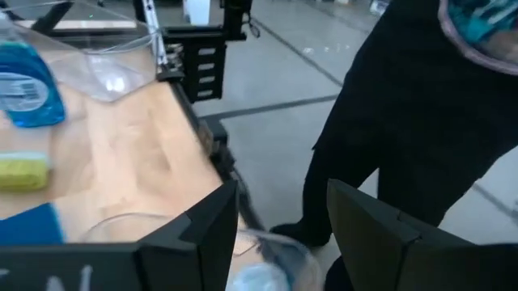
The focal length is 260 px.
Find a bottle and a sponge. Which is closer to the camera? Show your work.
Bottle: at (31, 103), depth ≈ 37.1 cm
Sponge: at (24, 166), depth ≈ 30.4 cm
Compare the depths: 30.4 < 37.1
Closer: sponge
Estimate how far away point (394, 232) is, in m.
0.063
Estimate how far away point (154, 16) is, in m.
0.609
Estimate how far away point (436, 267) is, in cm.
4.9
